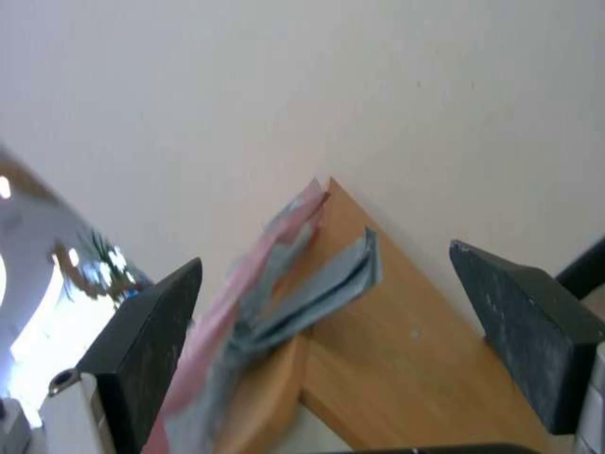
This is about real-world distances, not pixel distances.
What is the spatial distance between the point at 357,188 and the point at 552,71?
0.309m

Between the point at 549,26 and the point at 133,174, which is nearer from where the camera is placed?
the point at 549,26

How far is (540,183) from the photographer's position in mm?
497

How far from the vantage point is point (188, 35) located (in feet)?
1.624

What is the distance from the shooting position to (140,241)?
2.153ft

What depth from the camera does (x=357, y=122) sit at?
506 millimetres

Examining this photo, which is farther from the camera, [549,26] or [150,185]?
[150,185]

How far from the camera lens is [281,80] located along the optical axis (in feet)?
1.639

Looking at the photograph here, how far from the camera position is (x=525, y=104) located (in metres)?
0.461

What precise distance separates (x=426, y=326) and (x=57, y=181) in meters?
0.742

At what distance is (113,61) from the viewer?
525mm

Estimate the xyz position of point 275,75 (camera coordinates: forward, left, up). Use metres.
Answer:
(0.498, 0.046, 0.184)

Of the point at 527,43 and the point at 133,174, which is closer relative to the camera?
the point at 527,43

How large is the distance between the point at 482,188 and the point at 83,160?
74.7 centimetres

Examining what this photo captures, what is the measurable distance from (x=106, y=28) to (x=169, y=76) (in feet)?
0.380

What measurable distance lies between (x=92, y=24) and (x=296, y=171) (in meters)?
0.387

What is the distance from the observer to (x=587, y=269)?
53.3 cm

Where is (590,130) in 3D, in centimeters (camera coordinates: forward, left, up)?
(46.1, -43.4, 10.9)

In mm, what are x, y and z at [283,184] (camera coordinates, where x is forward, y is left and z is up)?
(562, 37, 58)

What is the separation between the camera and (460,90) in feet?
1.532

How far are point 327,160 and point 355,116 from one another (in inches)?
2.87
